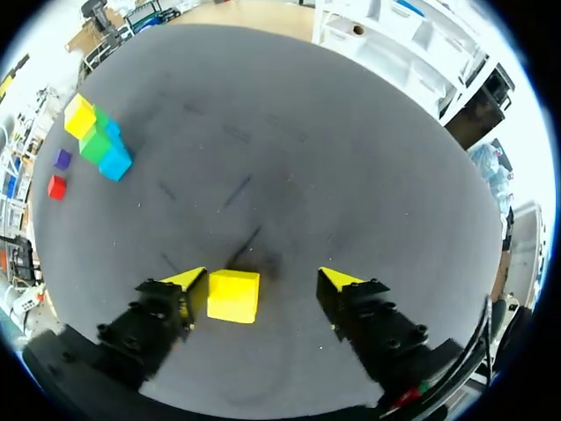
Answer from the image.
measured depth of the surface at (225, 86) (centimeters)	18
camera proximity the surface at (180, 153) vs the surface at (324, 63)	surface at (180, 153)
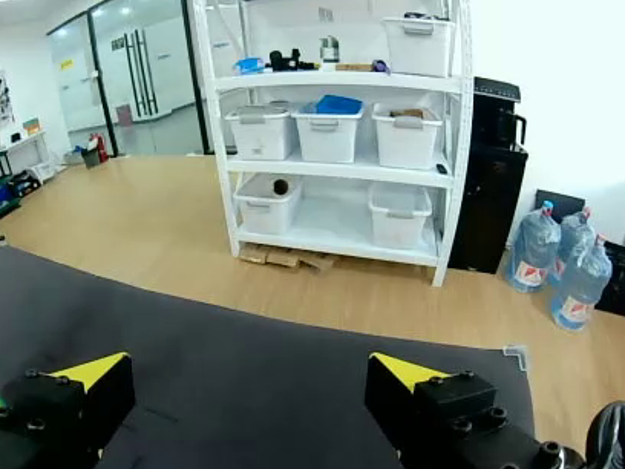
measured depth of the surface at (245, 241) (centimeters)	185
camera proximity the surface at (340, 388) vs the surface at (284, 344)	surface at (340, 388)
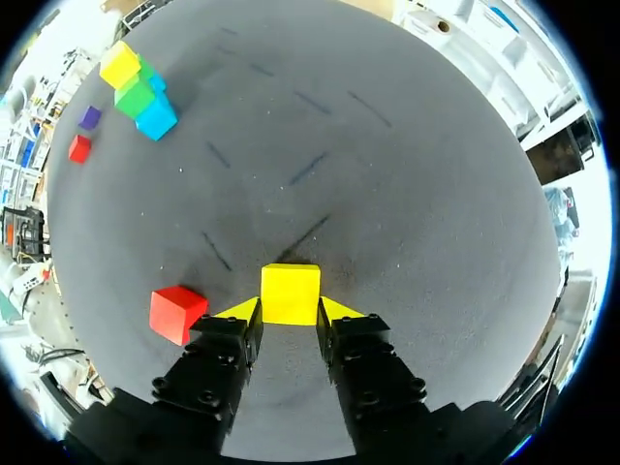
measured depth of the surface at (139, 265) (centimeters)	14
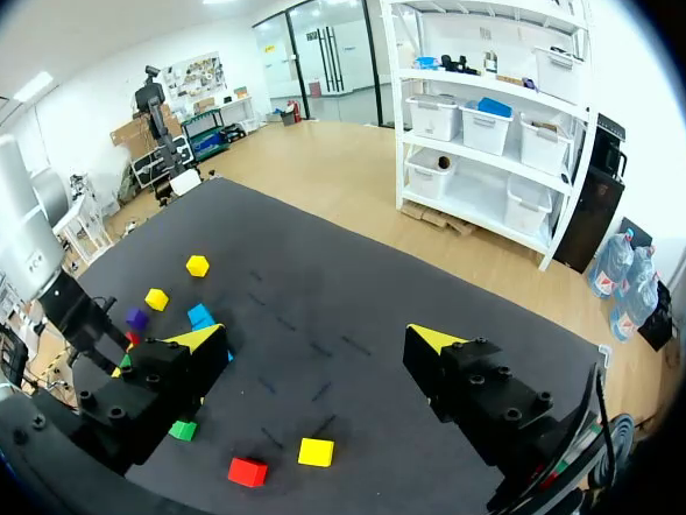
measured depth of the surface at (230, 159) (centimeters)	303
